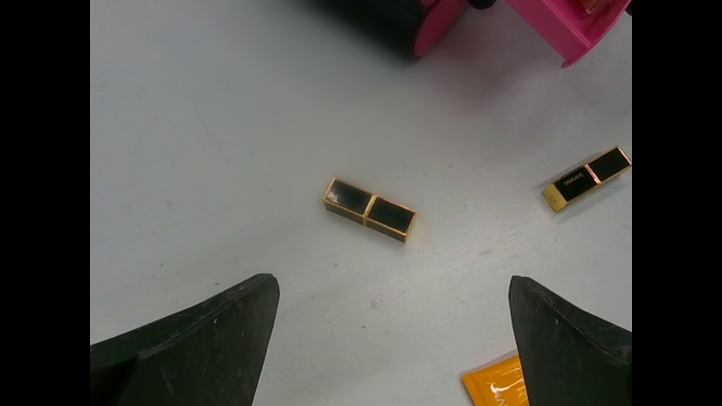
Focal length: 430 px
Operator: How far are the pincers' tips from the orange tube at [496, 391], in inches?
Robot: 8.0 in
